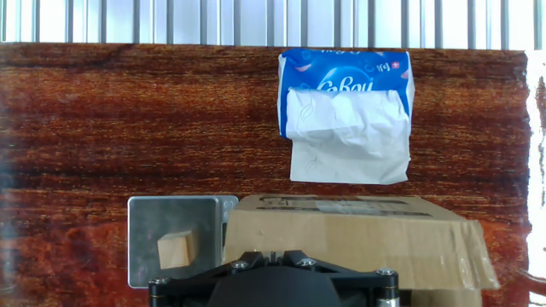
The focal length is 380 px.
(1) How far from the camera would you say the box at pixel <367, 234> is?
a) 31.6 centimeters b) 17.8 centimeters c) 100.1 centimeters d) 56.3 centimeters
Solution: a
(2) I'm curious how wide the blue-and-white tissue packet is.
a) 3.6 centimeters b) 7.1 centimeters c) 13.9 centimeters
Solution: c
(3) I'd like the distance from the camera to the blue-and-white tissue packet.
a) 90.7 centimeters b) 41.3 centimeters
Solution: b
